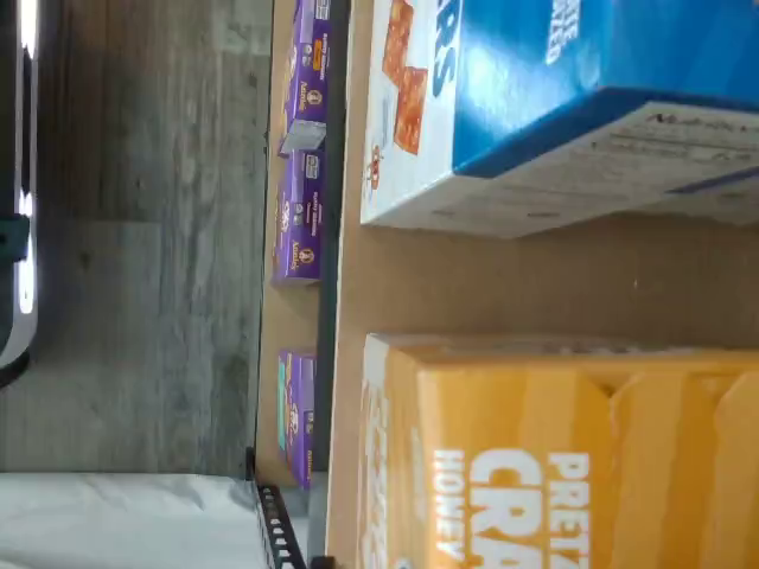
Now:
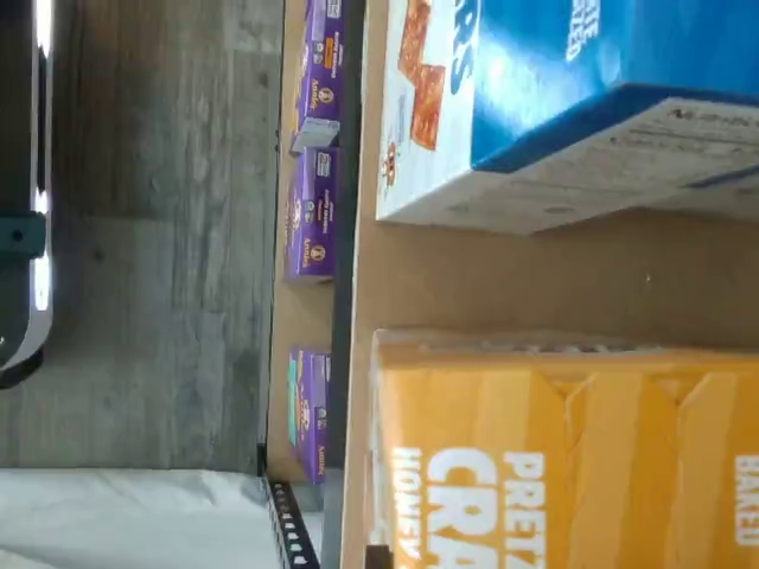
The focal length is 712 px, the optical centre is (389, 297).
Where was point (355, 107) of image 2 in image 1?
[340, 109]
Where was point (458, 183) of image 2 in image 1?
[440, 187]
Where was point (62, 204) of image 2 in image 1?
[49, 207]
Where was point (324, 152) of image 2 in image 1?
[312, 154]
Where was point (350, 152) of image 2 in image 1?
[335, 155]
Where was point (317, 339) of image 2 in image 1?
[306, 343]
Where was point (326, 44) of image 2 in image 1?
[315, 46]
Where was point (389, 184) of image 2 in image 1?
[373, 188]
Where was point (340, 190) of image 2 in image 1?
[328, 192]
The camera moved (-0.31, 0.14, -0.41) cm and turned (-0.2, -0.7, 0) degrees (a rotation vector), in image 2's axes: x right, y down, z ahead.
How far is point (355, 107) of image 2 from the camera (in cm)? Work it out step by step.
Match in image 1: (340, 109)
Lens distortion: small
Corrected for the turn = (340, 109) rotated by (0.2, 0.7, 0) degrees = (349, 106)
Disparity in x = 349 − 355 = -6 px, too small to triangulate
Depth ≈ 36.0 cm
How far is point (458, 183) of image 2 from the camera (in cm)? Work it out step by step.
Match in image 1: (440, 187)
Lens distortion: small
Corrected for the turn = (440, 187) rotated by (0.2, 0.7, 0) degrees = (449, 184)
Disparity in x = 449 − 458 = -9 px, too small to triangulate
Depth ≈ 21.8 cm
